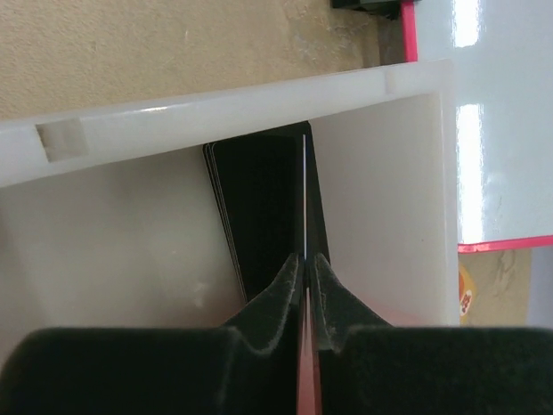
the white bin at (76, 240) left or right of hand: Left.
